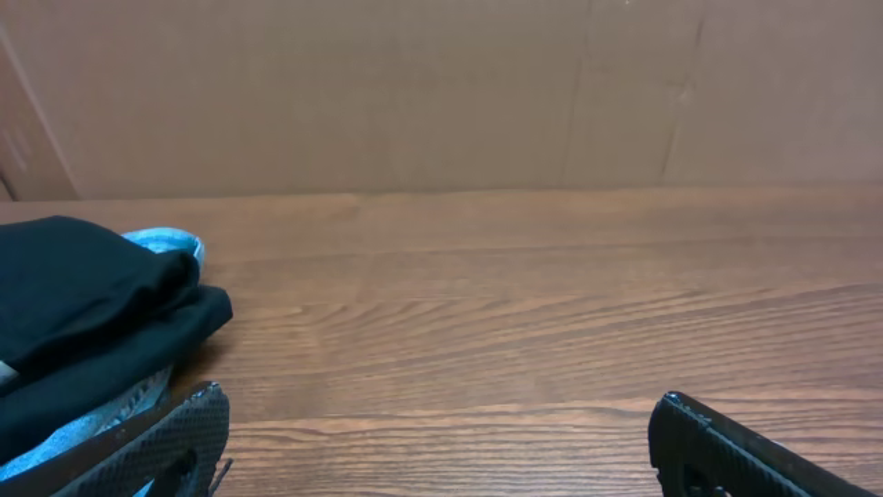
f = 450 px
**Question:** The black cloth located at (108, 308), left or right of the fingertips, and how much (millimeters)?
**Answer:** Left: 190 mm.

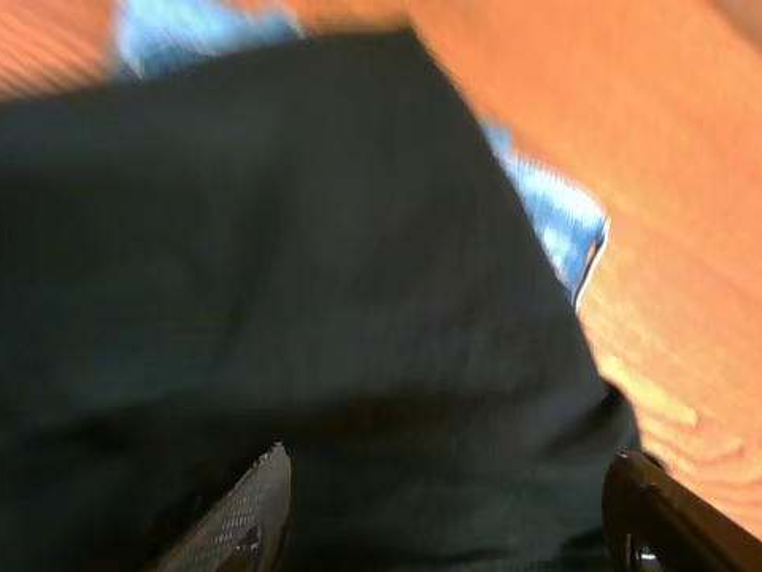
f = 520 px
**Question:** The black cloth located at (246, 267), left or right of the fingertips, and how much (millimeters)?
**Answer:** Left: 84 mm.

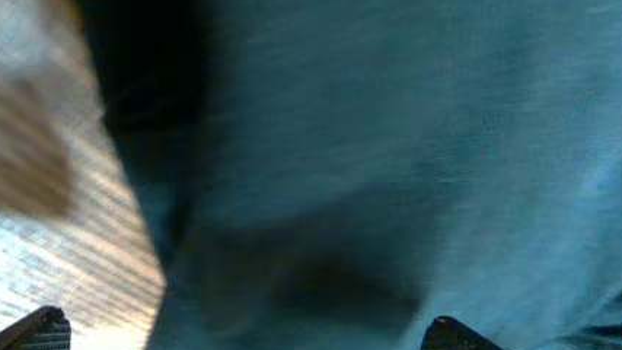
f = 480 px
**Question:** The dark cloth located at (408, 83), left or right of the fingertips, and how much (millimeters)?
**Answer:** Right: 42 mm.

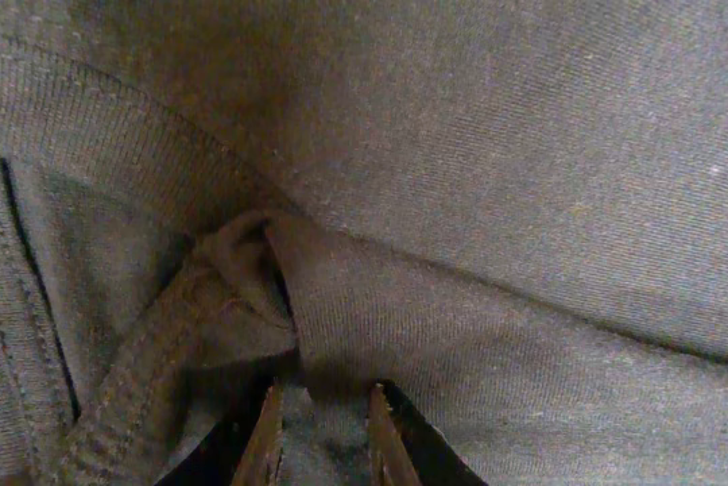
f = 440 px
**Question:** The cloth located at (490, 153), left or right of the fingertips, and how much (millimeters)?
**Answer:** Right: 32 mm.

